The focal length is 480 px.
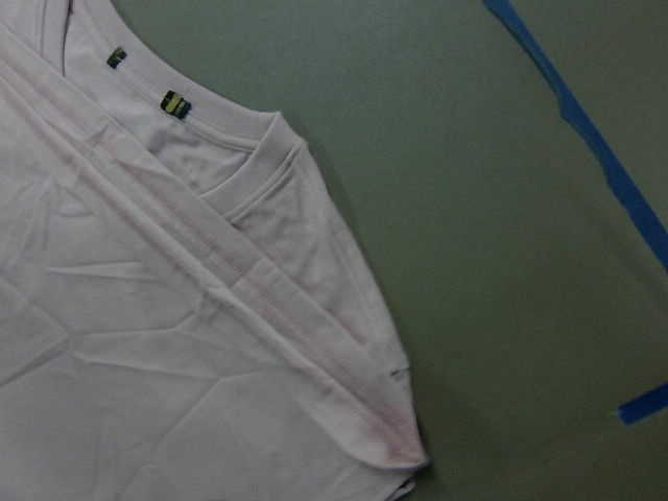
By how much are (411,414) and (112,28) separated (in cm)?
28.8

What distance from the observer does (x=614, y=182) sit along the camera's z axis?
0.235 meters

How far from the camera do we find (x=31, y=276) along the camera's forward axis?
31.1 cm

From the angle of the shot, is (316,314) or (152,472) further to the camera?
(152,472)

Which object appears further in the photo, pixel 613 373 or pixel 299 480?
pixel 299 480

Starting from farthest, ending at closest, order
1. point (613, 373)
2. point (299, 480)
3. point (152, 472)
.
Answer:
1. point (152, 472)
2. point (299, 480)
3. point (613, 373)

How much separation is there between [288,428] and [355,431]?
0.039 m

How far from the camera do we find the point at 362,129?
0.262 m

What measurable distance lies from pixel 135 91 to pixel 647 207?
11.38 inches

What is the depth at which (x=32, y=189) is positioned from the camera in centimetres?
30.8

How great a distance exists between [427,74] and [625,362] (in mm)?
176

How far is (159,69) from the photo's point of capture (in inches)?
11.39

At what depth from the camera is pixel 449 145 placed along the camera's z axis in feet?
0.828

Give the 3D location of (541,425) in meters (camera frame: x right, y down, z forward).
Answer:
(0.105, 0.090, 0.245)

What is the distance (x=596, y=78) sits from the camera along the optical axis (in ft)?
0.775

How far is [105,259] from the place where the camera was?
298mm

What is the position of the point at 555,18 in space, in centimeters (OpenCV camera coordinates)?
(11.0, -11.5, 24.0)

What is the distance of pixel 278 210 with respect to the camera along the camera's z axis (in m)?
0.274

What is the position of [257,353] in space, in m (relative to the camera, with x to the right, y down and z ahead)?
(-0.045, 0.060, 0.278)

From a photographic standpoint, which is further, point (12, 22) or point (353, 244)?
point (12, 22)

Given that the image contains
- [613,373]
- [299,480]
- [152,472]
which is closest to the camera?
[613,373]

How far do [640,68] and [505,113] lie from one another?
6.4cm

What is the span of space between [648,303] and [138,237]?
0.917ft
